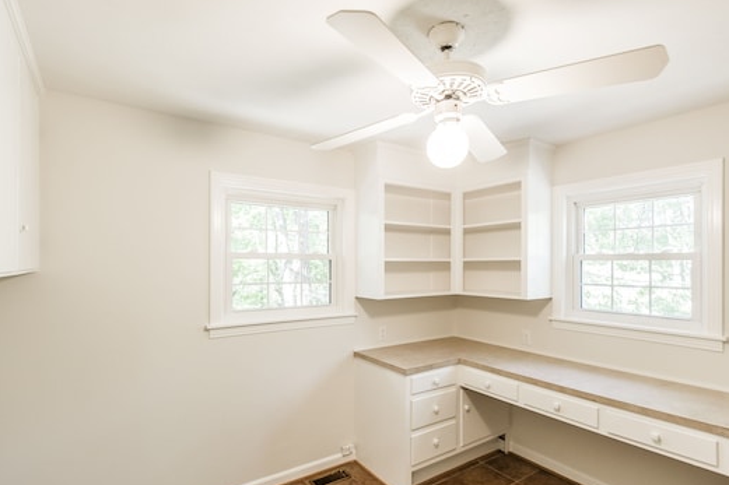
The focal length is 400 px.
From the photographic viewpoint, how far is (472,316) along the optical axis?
11.5 ft

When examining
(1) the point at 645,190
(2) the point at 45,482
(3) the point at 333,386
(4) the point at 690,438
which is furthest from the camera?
(3) the point at 333,386

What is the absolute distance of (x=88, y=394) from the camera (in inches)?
85.9

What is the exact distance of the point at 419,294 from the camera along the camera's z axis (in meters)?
3.07

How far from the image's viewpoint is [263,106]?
7.72ft

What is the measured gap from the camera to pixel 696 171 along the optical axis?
226cm

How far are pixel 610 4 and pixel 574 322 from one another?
6.79ft

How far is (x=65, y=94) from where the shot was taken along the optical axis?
7.18ft

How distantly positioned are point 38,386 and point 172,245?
97cm

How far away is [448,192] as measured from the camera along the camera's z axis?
3375mm

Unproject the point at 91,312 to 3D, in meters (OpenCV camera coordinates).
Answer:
(-1.48, 0.39, 2.21)

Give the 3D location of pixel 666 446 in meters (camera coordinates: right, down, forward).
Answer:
(1.43, 0.97, 1.79)

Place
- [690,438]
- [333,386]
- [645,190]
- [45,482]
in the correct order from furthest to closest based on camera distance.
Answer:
[333,386]
[645,190]
[45,482]
[690,438]

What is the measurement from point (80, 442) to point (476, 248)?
9.83ft

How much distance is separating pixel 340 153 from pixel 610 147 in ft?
6.22

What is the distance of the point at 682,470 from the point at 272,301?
2739 mm

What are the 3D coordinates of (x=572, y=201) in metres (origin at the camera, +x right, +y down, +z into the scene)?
(1.54, -0.29, 2.92)

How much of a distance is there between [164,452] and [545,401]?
90.2 inches

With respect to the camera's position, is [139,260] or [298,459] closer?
[139,260]

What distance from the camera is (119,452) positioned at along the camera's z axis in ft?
7.34

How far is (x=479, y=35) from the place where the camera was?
1.60m

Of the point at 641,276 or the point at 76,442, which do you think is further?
the point at 641,276

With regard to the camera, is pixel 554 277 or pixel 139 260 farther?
pixel 554 277
